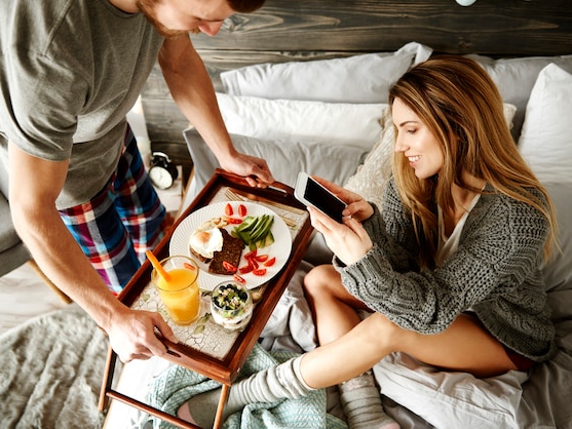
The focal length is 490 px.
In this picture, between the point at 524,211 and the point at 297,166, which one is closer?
the point at 524,211

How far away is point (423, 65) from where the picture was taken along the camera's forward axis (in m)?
1.23

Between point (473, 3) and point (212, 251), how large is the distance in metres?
1.37

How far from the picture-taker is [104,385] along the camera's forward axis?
123 centimetres

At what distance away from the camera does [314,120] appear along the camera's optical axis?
6.28 feet

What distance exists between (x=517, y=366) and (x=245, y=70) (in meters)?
1.47

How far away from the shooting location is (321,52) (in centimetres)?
204

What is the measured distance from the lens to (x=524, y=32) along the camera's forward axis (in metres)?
1.89

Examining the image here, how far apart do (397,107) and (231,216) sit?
1.78 feet

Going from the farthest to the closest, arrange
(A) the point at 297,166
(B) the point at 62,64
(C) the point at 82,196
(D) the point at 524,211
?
(A) the point at 297,166
(C) the point at 82,196
(D) the point at 524,211
(B) the point at 62,64

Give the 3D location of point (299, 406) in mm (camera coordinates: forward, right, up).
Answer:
(1299, 35, -512)

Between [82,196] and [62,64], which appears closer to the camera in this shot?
[62,64]

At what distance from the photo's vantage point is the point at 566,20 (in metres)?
1.84

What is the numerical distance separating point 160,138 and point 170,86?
3.09 ft

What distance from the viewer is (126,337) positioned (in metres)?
1.05

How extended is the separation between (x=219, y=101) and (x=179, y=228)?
0.84 m

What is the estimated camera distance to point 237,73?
204cm

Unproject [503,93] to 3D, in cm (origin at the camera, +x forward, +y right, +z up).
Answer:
(186, 83, 46)

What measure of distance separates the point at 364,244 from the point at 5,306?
1.74m

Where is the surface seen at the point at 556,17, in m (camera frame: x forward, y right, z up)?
(1.84, 1.02, 0.74)

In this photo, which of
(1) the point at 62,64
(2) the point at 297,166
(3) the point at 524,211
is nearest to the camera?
(1) the point at 62,64

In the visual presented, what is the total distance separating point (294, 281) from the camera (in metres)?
1.59

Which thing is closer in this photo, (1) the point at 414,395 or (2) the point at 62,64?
(2) the point at 62,64
